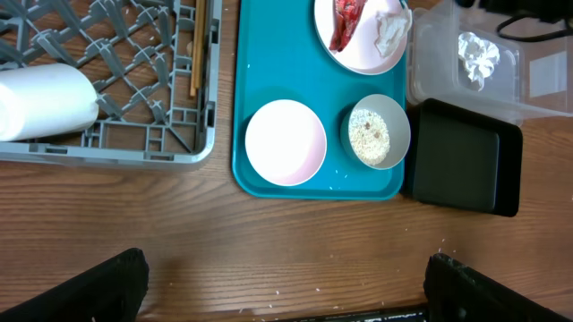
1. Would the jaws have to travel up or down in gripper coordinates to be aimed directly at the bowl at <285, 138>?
Go down.
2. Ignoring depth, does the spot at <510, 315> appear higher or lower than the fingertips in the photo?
The spot at <510, 315> is lower in the photo.
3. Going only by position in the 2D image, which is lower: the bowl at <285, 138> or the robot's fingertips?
In the 2D image, the robot's fingertips appear lower than the bowl at <285, 138>.
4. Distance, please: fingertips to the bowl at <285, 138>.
Something like 13.6 inches.
